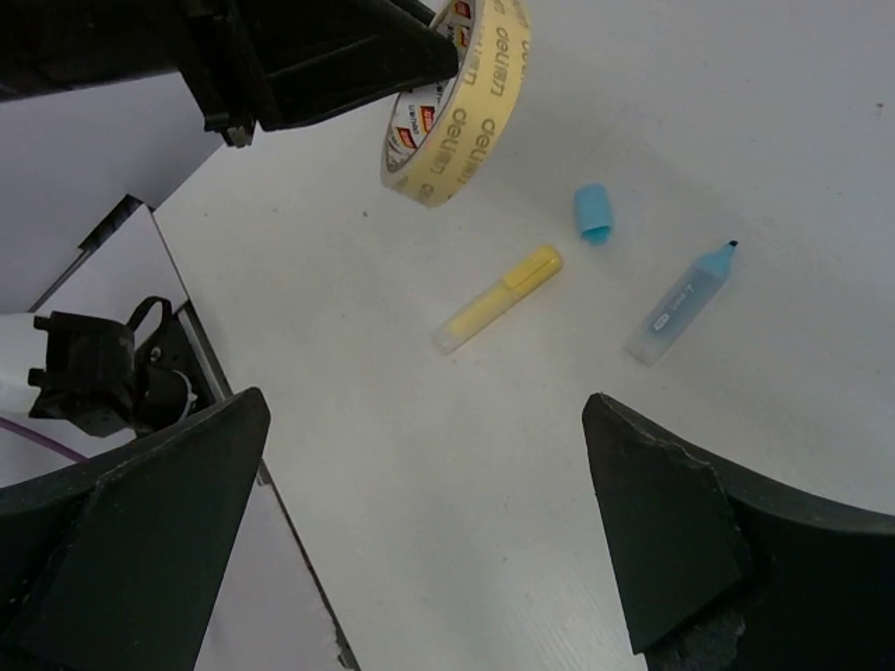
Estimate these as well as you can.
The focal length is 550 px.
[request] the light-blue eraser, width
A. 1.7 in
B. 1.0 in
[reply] B
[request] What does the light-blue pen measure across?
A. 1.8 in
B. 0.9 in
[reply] B
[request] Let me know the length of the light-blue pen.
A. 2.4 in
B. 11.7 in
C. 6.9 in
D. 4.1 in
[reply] D
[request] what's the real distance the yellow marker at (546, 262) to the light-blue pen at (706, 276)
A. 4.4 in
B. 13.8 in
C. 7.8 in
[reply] A
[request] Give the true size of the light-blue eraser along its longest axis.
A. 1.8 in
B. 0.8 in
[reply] A
